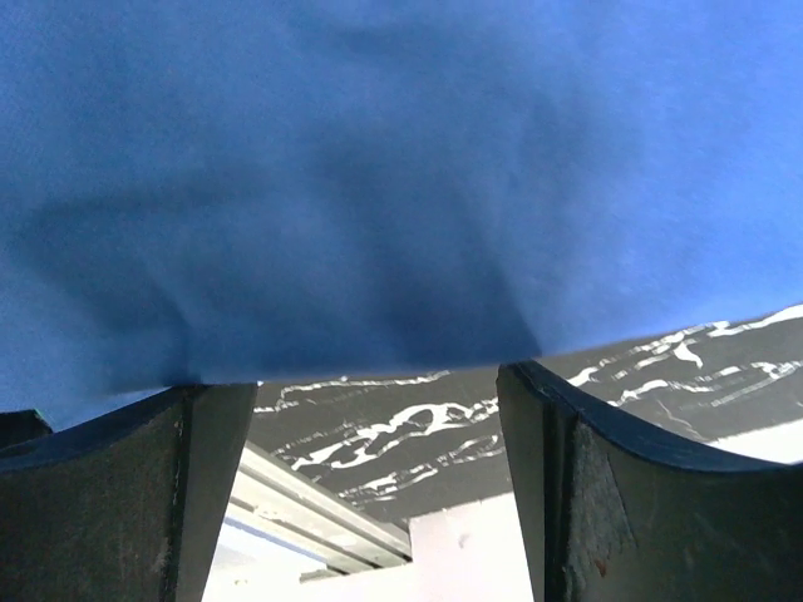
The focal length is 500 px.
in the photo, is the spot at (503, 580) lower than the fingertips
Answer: yes
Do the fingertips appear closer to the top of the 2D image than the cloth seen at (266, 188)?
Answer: no
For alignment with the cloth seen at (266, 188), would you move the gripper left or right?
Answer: left
